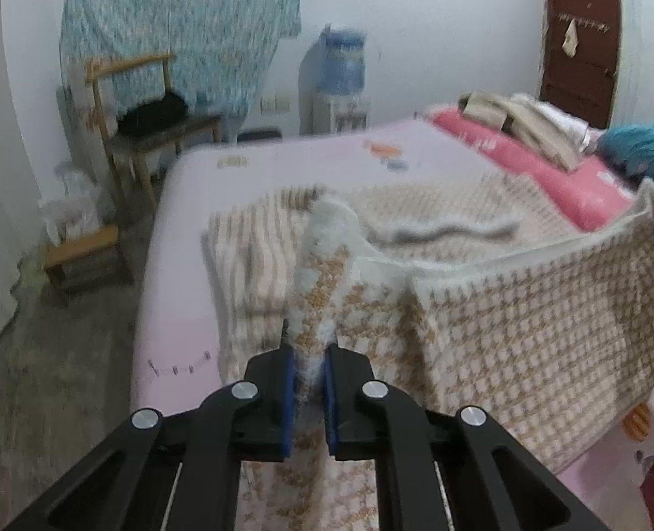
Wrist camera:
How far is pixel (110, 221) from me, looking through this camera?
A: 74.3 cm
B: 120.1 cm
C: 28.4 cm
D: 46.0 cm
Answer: B
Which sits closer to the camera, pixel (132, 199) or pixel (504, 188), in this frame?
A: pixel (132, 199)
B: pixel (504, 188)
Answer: B
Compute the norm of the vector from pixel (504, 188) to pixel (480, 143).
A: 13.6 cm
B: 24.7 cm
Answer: B
